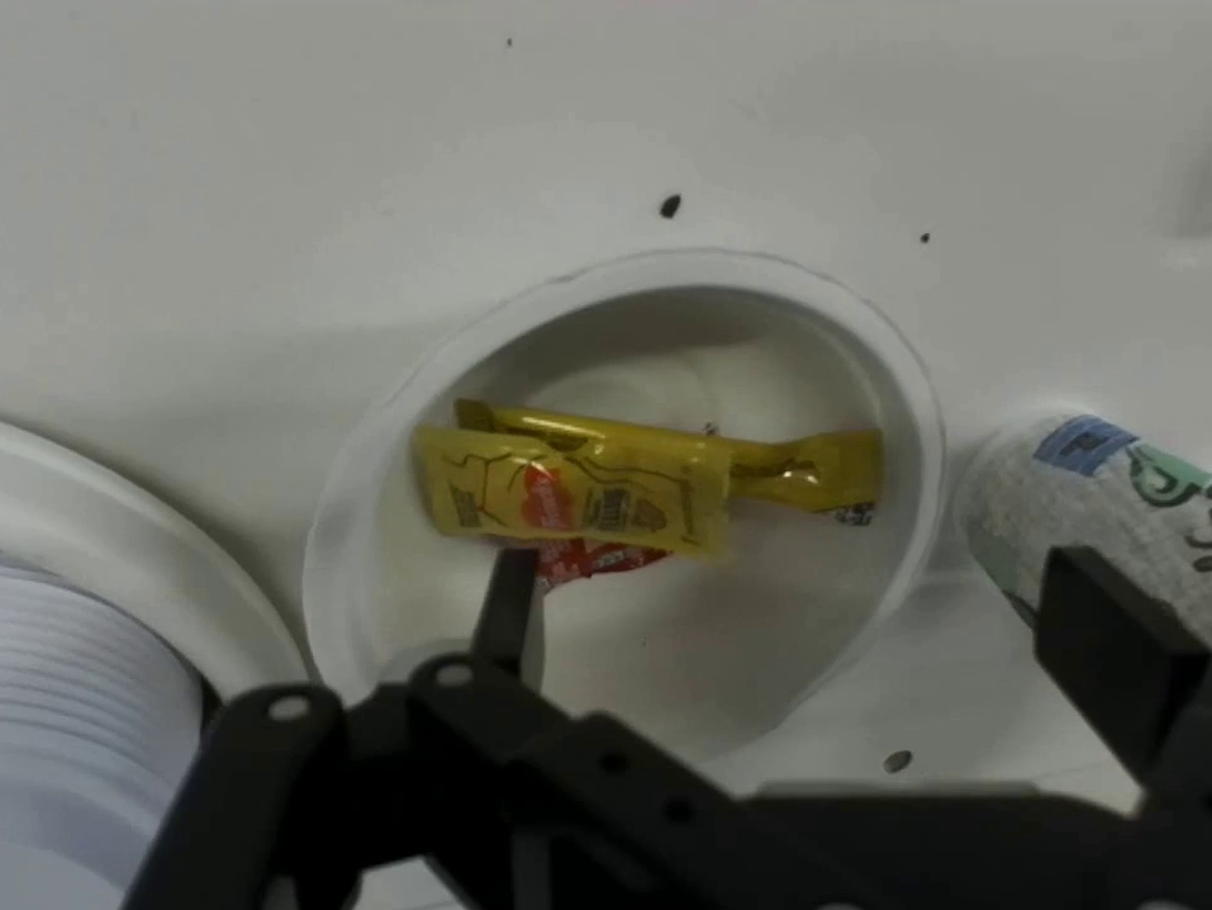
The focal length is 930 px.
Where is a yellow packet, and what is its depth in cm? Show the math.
Position in the image: (607, 489)
Opposite edges: (422, 475), (725, 503)
Size in pixels = sqrt((725 - 422)^2 + (503 - 475)^2) = 304 px
Physical size: about 7.7 cm
Distance from the camera = focal length * physical size / size in pixels = 930 * 7.7 / 304 = 23.6 cm
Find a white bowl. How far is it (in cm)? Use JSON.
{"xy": [680, 340], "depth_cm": 24.6}
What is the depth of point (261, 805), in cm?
9.2
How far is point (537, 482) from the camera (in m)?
0.23
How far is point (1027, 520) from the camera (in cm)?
28.4
